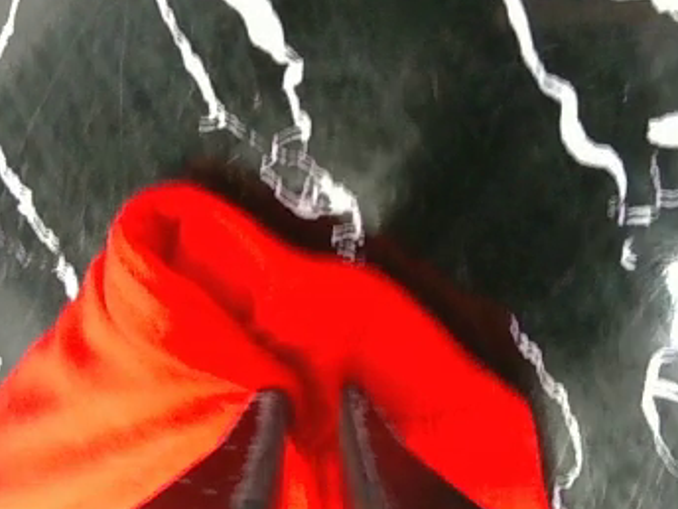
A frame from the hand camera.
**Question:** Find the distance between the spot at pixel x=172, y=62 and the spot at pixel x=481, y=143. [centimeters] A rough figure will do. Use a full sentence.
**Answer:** The real-world distance between the spot at pixel x=172, y=62 and the spot at pixel x=481, y=143 is approximately 6 cm.

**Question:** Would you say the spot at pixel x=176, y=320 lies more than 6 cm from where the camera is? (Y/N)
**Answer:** Y

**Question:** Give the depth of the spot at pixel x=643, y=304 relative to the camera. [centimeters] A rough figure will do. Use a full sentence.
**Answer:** Measured from the camera, the spot at pixel x=643, y=304 is 13 cm away.

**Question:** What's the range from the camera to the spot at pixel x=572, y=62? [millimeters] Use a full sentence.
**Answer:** Relative to the camera, the spot at pixel x=572, y=62 sits at a depth of 120 mm.

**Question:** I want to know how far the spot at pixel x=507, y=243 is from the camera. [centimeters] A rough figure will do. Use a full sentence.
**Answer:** The camera is separated from the spot at pixel x=507, y=243 by 13 cm.

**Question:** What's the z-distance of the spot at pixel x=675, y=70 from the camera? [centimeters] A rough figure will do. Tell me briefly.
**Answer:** The spot at pixel x=675, y=70 sits 12 cm from the camera.

